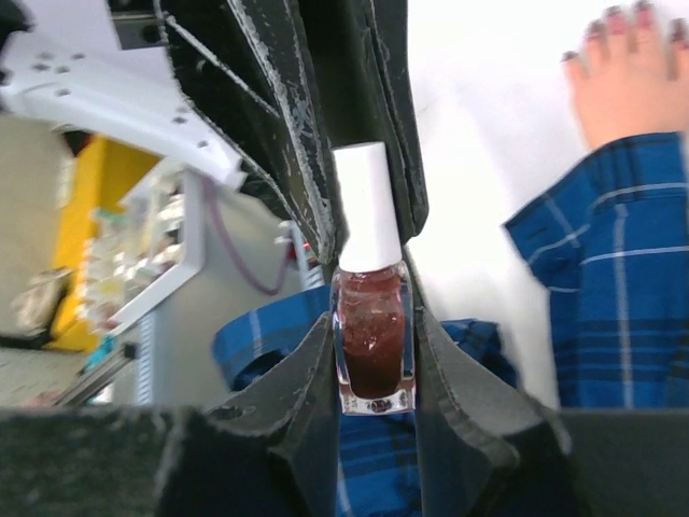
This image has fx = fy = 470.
Operator: Estimate the camera's range to point (x=140, y=336).
[1] 0.79 meters
[2] 1.29 meters
[3] 0.48 meters
Robot: 1
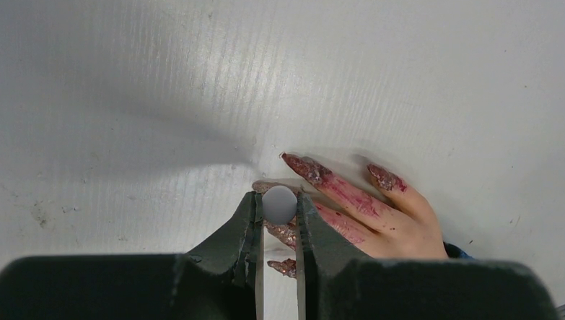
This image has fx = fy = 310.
Operator: Estimate the camera's range to point (x=406, y=75).
[1] 0.43 meters
[2] 0.96 meters
[3] 0.20 meters
[4] 2.10 meters
Robot: 3
